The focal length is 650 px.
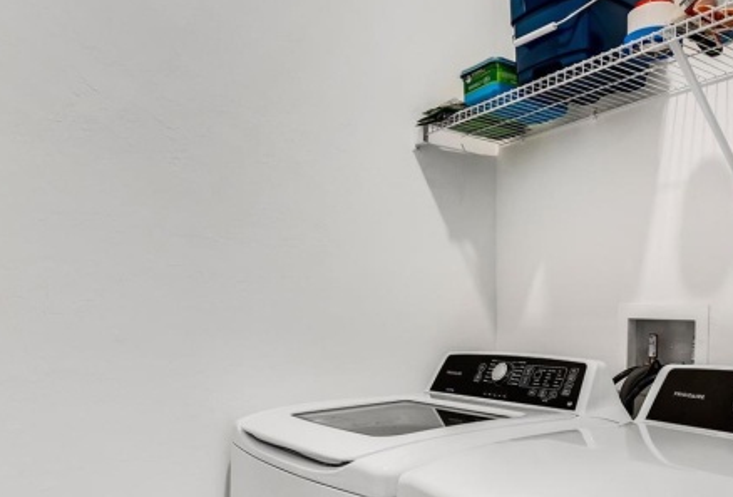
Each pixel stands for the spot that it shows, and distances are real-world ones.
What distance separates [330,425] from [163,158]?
663mm

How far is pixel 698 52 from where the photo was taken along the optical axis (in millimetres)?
1249

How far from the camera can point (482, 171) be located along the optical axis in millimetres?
1955

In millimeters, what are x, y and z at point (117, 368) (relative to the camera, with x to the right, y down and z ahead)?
(-492, 249, 1380)

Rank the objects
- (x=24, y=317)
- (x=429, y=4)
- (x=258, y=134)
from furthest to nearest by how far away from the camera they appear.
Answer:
(x=429, y=4) > (x=258, y=134) > (x=24, y=317)

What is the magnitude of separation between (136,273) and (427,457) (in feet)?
2.50

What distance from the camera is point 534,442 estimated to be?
105cm

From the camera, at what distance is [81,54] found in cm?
141

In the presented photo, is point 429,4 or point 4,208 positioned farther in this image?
point 429,4

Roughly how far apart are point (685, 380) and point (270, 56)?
1.18 meters

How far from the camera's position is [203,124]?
151cm

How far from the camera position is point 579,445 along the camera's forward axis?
1012mm

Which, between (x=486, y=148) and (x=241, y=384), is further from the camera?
(x=486, y=148)

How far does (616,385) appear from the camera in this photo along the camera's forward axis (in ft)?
4.70

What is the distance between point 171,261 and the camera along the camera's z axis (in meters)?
1.45

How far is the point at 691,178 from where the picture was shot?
142 centimetres

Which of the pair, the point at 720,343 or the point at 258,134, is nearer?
the point at 720,343

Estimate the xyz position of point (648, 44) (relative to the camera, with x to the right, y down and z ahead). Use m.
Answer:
(0.54, -0.39, 1.23)

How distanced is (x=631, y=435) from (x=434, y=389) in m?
0.69

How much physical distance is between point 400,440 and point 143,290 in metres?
0.66

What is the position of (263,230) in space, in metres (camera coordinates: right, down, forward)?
(-0.23, -0.04, 1.57)

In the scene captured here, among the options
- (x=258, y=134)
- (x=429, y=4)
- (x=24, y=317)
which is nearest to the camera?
(x=24, y=317)

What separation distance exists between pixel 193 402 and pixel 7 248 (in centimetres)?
45
